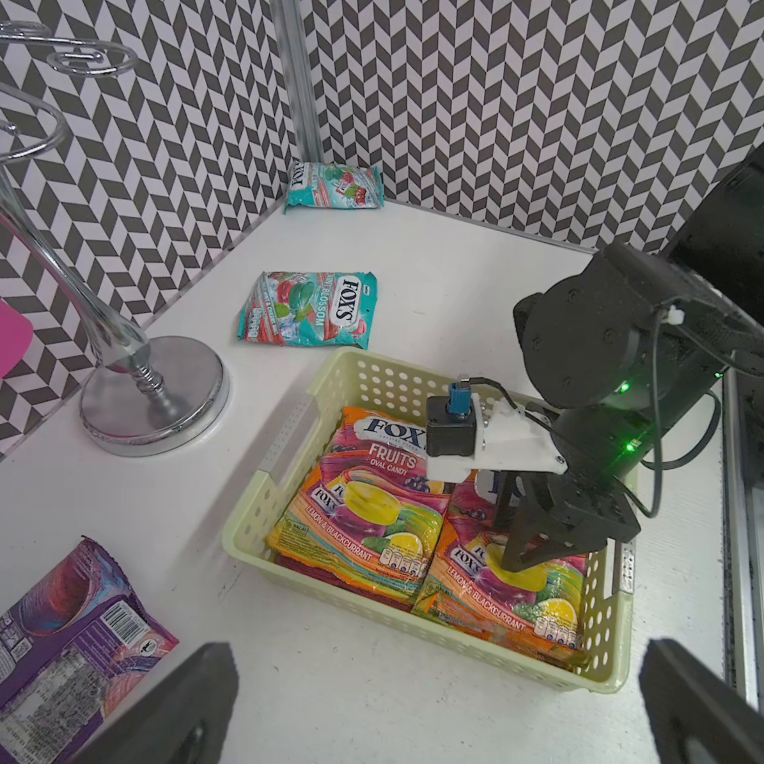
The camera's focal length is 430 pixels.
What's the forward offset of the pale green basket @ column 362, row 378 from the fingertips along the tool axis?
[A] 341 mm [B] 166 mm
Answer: A
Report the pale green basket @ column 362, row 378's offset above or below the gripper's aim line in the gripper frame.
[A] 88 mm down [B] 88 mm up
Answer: A
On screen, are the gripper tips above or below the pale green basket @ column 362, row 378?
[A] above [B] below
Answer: B
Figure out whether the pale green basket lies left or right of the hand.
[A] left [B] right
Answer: A
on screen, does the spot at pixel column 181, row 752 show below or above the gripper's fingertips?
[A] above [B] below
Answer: B
